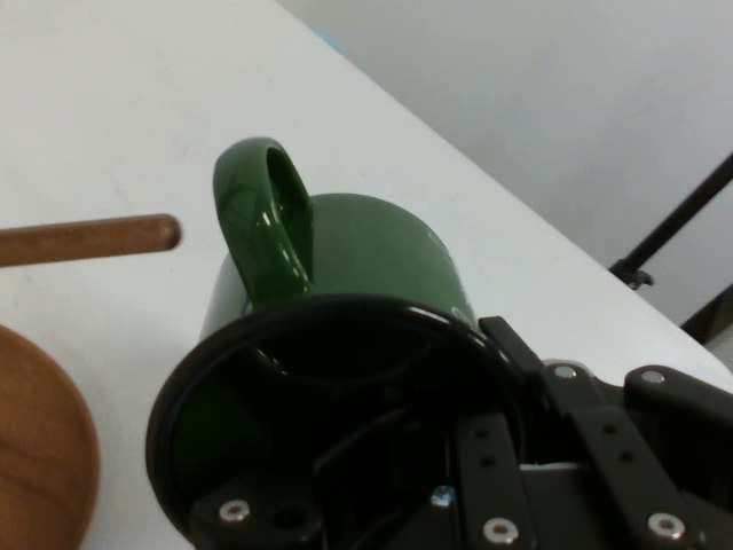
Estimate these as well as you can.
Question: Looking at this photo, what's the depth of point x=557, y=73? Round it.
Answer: 88 centimeters.

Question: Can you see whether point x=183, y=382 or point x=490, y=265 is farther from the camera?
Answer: Point x=490, y=265.

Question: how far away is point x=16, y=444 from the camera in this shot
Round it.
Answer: 27 centimeters.

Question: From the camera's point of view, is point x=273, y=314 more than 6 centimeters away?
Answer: Yes.

